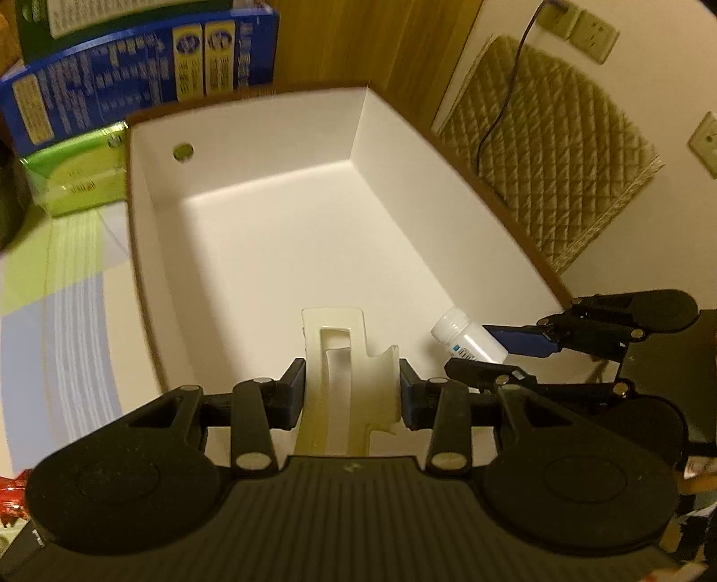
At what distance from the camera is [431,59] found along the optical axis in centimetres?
61.3

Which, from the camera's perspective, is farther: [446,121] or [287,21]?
[446,121]

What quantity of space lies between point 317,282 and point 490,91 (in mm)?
568

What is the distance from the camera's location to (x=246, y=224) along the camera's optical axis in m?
0.32

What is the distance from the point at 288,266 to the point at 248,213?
0.253ft

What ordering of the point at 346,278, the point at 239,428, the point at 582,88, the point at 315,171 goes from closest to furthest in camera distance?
the point at 239,428
the point at 346,278
the point at 315,171
the point at 582,88

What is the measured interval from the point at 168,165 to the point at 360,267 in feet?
0.71

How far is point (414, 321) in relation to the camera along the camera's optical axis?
0.987ft

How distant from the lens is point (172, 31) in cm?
18.8

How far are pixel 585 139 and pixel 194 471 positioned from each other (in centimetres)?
66.7

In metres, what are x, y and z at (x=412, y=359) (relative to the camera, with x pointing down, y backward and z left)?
(0.064, -0.281, -0.052)

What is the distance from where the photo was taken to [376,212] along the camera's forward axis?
1.195 ft

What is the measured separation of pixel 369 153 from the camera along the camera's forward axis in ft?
1.18

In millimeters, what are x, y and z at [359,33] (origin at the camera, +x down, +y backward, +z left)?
(-455, -480, -14)

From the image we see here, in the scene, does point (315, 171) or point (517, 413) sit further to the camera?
point (315, 171)

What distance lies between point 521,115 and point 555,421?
0.66 metres

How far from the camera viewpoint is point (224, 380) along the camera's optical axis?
0.775ft

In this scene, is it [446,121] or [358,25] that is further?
[446,121]

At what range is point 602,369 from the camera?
16.9 cm

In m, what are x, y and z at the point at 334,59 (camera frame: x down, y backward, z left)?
(-0.408, -0.507, 0.032)

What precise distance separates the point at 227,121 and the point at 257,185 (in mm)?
91

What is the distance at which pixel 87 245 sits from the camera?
269 millimetres

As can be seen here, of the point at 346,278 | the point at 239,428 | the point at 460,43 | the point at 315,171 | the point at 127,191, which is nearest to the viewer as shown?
the point at 239,428
